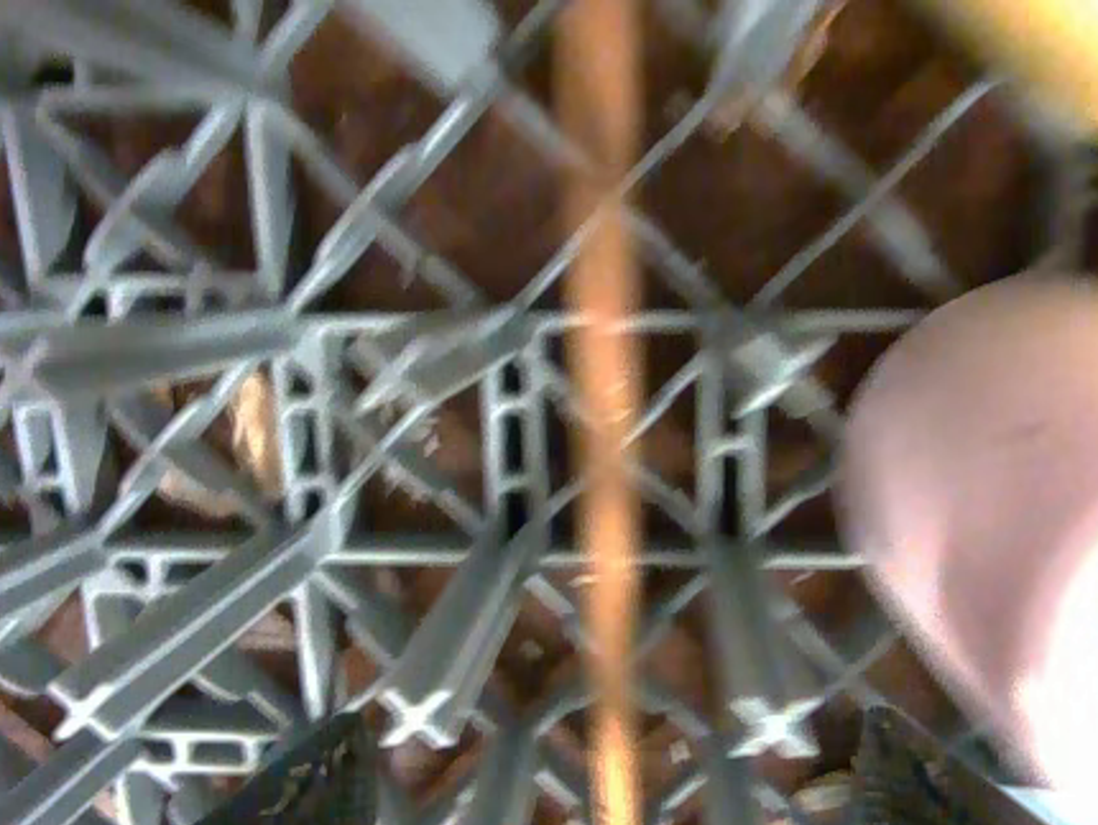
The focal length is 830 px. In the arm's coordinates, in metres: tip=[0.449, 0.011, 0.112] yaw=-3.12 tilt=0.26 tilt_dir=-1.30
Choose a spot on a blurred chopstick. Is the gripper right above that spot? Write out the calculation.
Blurred chopstick: pixel (609, 463)
Going straight down, the gripper lands at: (647, 516)
Error right in the picture ≈ -0.010 m
Error up in the picture ≈ 0.013 m
Picture right, in the arm's axes = (cos(yaw), sin(yaw)) = (cos(-3.12), sin(-3.12)) = (-1.000, -0.022)
Picture up, in the arm's axes = (-sin(yaw), cos(yaw)) = (0.022, -1.000)
Move = error right * picture right + error up * picture up = -0.010 * (-1.000, -0.022) + 0.013 * (0.022, -1.000) = (0.010, -0.013) m
Goal = tip + move = (0.449, 0.011) + (0.010, -0.013) = (0.459, -0.002) m
Length of the move = sqrt(0.010^2 + (-0.013)^2) = 0.016 m
Lined up (within 0.02 m)? 0.016 < 0.02, so yes
